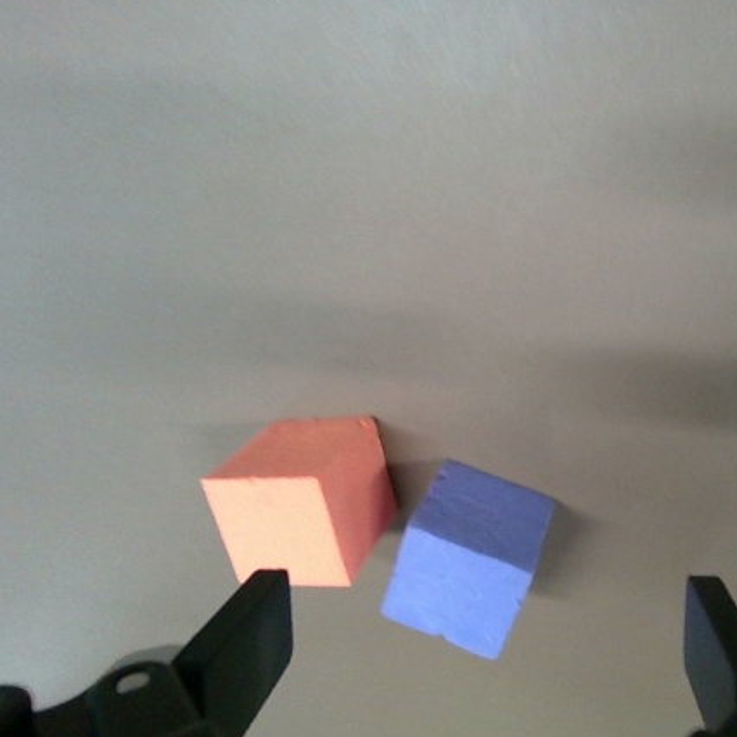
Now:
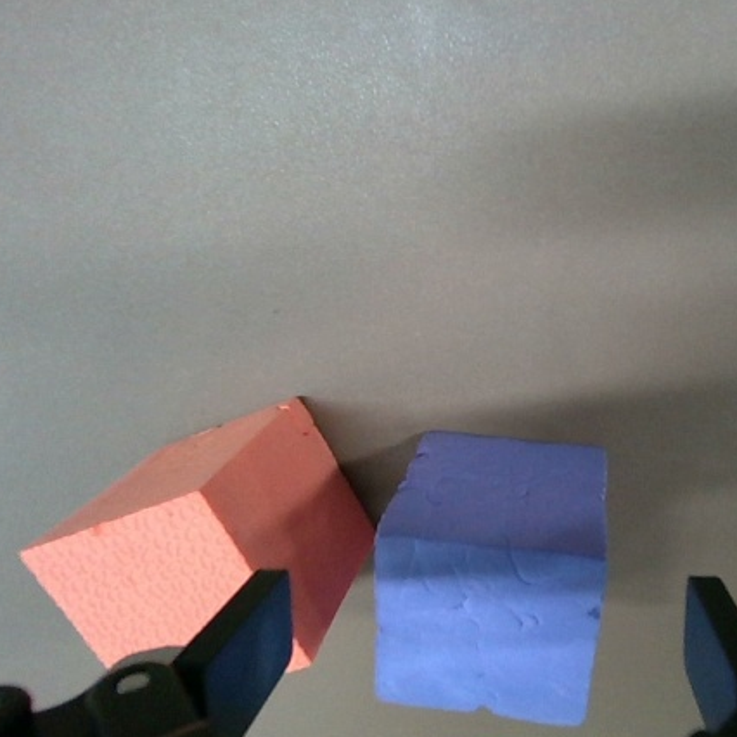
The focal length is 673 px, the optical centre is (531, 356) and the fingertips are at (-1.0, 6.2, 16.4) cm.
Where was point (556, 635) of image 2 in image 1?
[493, 607]
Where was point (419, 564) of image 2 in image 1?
[427, 547]
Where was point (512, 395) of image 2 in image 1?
[506, 451]
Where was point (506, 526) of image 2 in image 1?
[480, 538]
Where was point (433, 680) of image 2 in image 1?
[417, 613]
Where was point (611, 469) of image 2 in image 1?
[555, 511]
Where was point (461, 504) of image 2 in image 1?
[459, 517]
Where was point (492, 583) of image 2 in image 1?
[465, 568]
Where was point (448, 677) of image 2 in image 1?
[426, 613]
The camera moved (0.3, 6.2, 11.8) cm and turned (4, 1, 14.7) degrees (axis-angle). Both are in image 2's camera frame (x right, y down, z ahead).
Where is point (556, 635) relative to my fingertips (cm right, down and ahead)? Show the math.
Match in image 1: (493, 607)
Lens distortion: small, but the parallax is too slight for a reliable depth
Depth ~ 17.7 cm
Right of the camera = (x - centre x) * depth / focal length = (556 - 531) * 17.7 / 673 = 0.7 cm
Down from the camera = (y - centre y) * depth / focal length = (635 - 356) * 17.7 / 673 = 7.3 cm
From the fingertips = (right, down, depth) - fingertips = (0.7, 7.3, 17.7) - (-1.0, 6.2, 16.4) = (1.7, 1.1, 1.3) cm
Would closing now pinch that exact spot? maybe
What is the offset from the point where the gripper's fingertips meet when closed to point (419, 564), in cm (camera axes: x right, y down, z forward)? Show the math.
Match in image 1: (427, 547)
Lens distortion: small
Corrected for the turn = (427, 547) rotated by (-4, -1, -14.7) degrees = (472, 621)
Parallax in y = 621 - 564 = 57 px
Pixels from centre = 621 - 356 = 265 px
Depth = (focal length * move down - pixels from centre * move ahead) / parallax = (673 * 6.2 - 265 * 11.8) / 57 = (4172.6 - 3127) / 57 = 1045.6 / 57 = 18.3 cm
Right of the camera = (x - centre x) * depth / focal length = (419 - 531) * 18.3 / 673 = -3.0 cm
Down from the camera = (y - centre y) * depth / focal length = (564 - 356) * 18.3 / 673 = 5.7 cm
From the fingertips = (right, down, depth) - fingertips = (-3.0, 5.7, 18.3) - (-1.0, 6.2, 16.4) = (-2.0, -0.5, 1.9) cm
Would closing now pinch that exact spot? no
